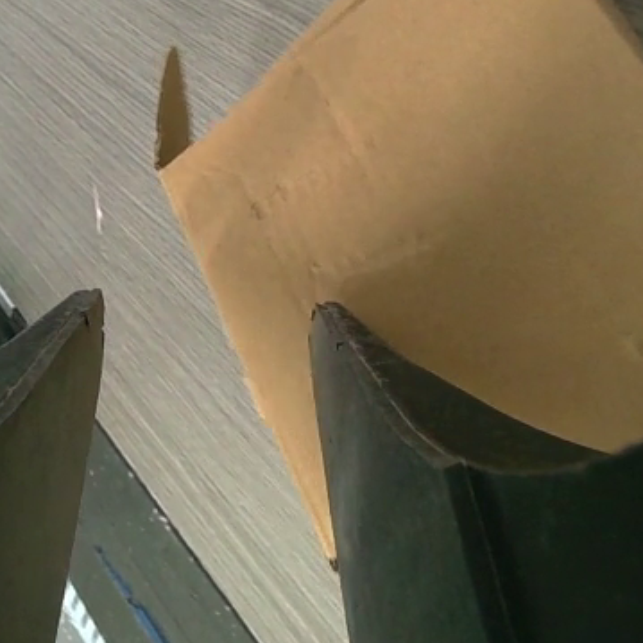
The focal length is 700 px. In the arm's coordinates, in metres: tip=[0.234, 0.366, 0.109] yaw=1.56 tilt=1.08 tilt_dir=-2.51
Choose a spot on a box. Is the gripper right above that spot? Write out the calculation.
Box: pixel (486, 192)
Where the gripper would land: (266, 300)
Error right in the image: about 0.048 m
Error up in the image: about 0.026 m
Image right, in the arm's axes = (cos(yaw), sin(yaw)) = (cos(1.56), sin(1.56)) = (0.011, 1.000)
Image up, in the arm's axes = (-sin(yaw), cos(yaw)) = (-1.000, 0.011)
Move = error right * image right + error up * image up = 0.048 * (0.011, 1.000) + 0.026 * (-1.000, 0.011) = (-0.025, 0.048) m
Target = tip + move = (0.234, 0.366) + (-0.025, 0.048) = (0.209, 0.414) m
Length of the move = sqrt((-0.025)^2 + 0.048^2) = 0.054 m
Lined up (within 0.02 m)? 0.054 >= 0.02, so no
